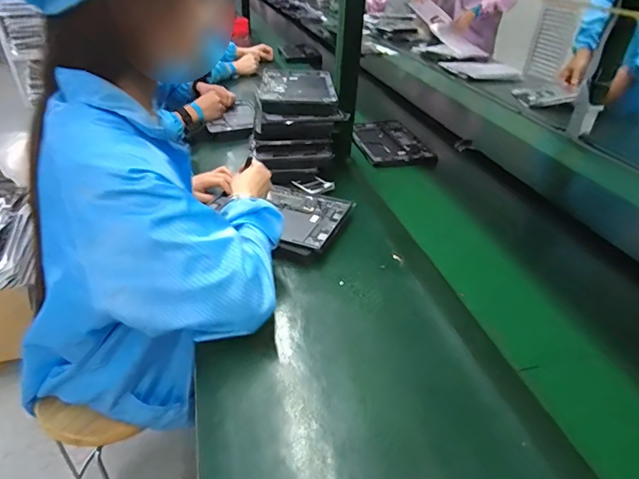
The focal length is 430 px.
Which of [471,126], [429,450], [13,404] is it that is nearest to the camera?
[429,450]

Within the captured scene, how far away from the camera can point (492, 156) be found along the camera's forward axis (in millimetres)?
2077

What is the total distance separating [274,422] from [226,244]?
8.44 inches

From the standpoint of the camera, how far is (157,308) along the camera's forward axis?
51.8 centimetres

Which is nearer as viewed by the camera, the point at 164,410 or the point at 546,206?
the point at 164,410

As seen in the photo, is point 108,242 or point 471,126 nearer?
point 108,242

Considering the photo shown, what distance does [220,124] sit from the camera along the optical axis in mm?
1170

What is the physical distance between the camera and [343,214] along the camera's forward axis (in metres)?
0.799

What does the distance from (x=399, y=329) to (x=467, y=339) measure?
0.090 metres

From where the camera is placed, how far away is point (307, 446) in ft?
1.487

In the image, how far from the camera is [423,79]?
219.6 cm

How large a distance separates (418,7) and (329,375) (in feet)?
7.336

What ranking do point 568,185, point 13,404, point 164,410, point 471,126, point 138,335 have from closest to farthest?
point 138,335 → point 164,410 → point 13,404 → point 568,185 → point 471,126

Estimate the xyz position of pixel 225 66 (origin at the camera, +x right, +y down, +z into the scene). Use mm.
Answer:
(-365, -666, 1626)

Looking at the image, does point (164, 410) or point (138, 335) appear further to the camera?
point (164, 410)

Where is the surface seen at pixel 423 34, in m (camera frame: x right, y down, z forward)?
(0.568, -1.128, 2.389)

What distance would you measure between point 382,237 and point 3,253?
119.7 centimetres

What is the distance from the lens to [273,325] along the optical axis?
23.36 inches

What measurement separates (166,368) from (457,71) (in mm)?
1650

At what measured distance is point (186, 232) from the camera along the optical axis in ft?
1.629

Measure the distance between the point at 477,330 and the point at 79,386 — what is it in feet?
2.040

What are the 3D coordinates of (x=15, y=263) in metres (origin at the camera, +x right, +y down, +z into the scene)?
(-0.920, 0.071, 1.240)

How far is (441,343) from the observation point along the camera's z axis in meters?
0.584
